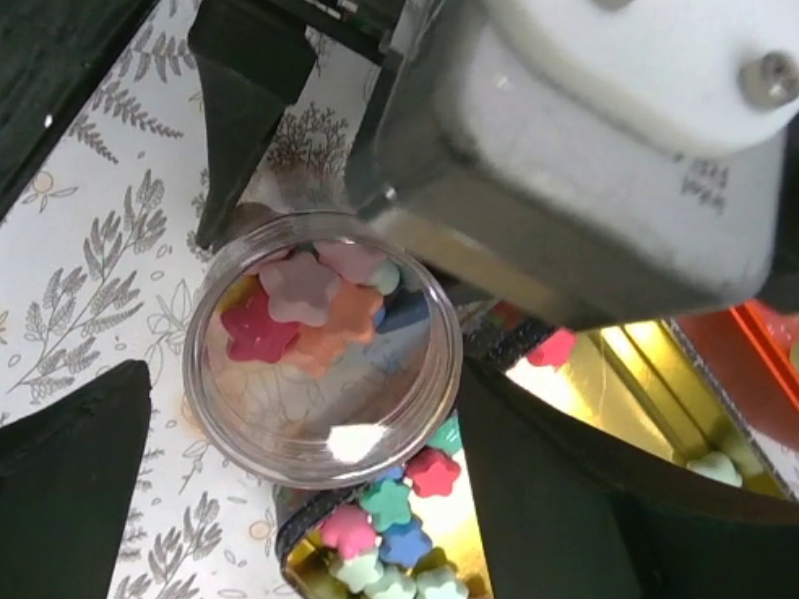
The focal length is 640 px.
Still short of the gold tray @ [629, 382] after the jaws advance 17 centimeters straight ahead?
no

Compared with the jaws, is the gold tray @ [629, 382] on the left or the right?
right

